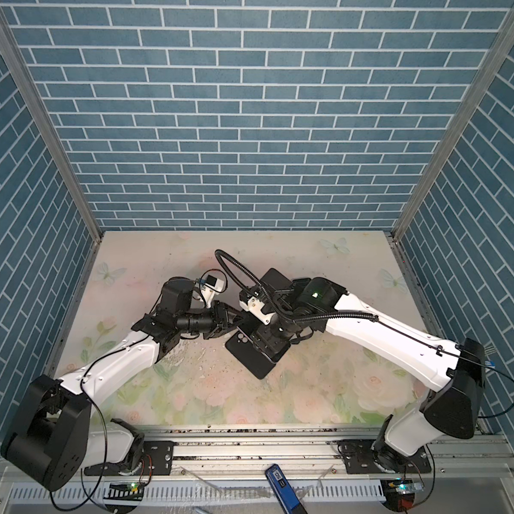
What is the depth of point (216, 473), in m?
0.74
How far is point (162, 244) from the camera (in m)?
1.22
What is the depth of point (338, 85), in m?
0.85
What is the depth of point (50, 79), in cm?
83.9
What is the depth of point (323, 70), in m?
0.82
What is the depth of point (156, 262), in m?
1.14
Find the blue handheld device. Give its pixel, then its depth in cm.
(288, 500), 69.3 cm
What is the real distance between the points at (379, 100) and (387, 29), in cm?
16.7
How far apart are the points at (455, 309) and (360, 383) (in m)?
0.38
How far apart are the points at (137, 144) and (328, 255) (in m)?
0.76
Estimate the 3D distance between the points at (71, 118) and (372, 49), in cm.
84.1
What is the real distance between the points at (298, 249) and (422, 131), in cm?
53.6
